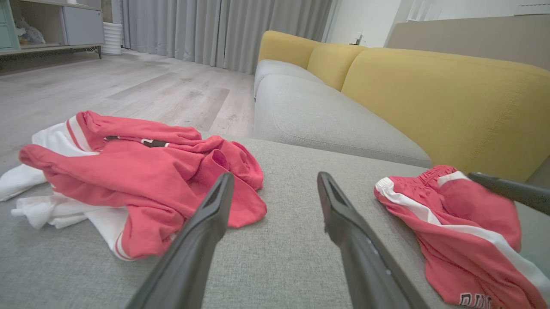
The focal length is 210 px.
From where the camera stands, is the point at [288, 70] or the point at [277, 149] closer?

The point at [277, 149].

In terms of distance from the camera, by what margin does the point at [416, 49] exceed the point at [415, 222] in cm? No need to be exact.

110 cm.

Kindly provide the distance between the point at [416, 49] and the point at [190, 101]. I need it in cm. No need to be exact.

164 cm.

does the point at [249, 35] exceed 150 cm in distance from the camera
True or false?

True.

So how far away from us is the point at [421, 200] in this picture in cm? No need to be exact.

24 cm.

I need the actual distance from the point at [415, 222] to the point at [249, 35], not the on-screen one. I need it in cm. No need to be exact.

363 cm.

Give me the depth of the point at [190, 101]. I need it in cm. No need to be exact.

165 cm.

